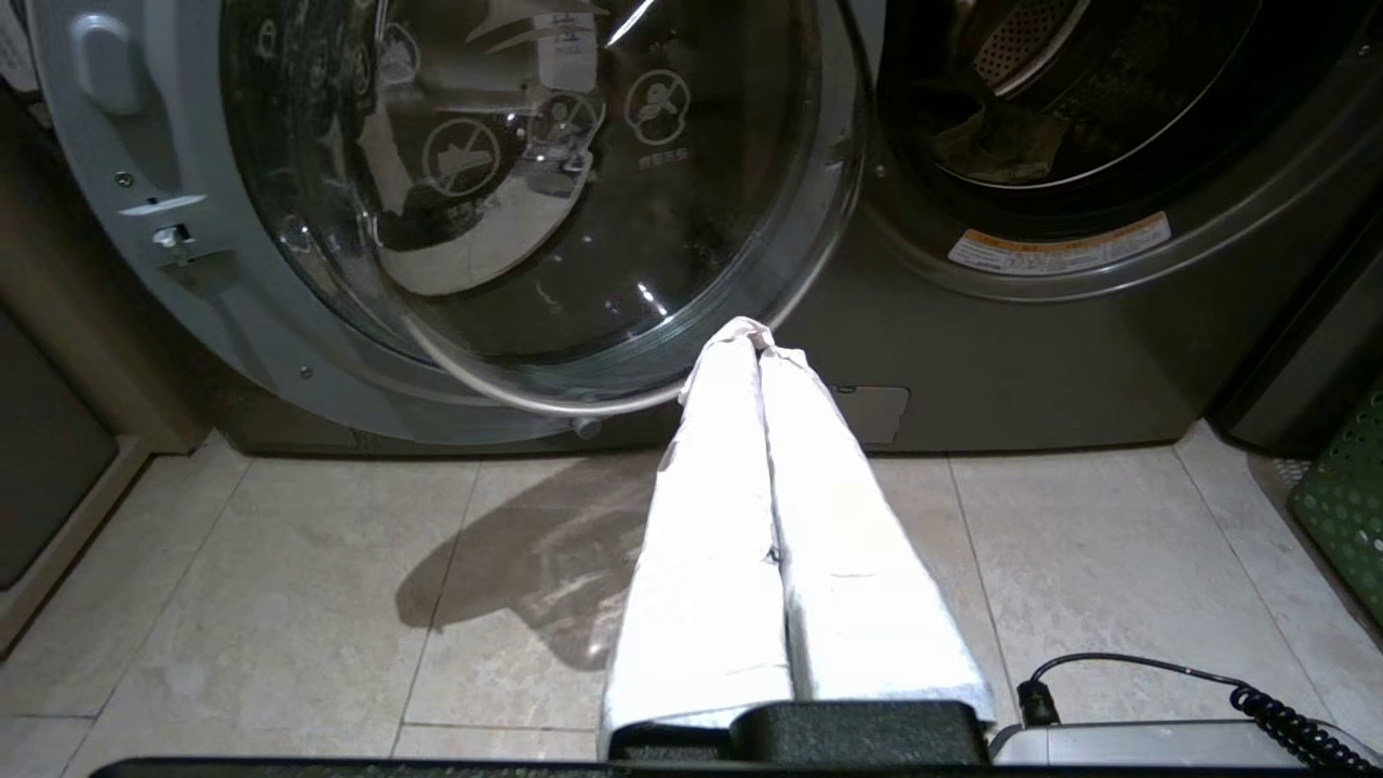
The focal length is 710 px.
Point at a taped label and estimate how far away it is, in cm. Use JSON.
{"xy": [1010, 257], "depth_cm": 79.6}
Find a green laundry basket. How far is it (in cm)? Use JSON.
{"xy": [1337, 495], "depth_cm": 85.0}
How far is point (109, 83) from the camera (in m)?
0.333
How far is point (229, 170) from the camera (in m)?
0.378
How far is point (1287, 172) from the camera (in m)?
0.725
